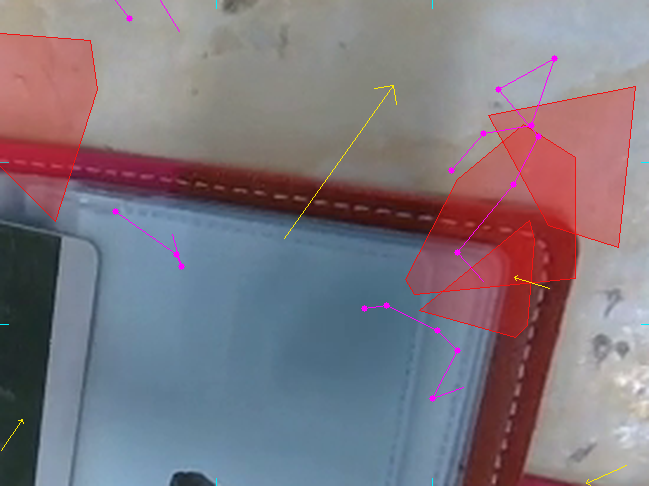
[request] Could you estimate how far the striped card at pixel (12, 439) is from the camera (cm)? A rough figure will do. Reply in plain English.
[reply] About 17 cm from the camera.
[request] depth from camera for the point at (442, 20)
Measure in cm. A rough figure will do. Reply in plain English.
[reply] It's 15 cm away.
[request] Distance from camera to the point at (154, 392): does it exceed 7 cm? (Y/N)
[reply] Y.
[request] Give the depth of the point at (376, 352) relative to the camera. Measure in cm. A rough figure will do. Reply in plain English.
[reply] Looks like 16 cm.
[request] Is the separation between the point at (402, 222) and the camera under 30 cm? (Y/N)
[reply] Y.
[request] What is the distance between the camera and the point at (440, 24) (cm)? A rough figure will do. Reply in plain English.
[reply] 15 cm.
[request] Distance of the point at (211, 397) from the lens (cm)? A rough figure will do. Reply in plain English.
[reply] I'd say 16 cm.
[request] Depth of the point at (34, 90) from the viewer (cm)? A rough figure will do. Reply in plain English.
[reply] Roughly 16 cm.
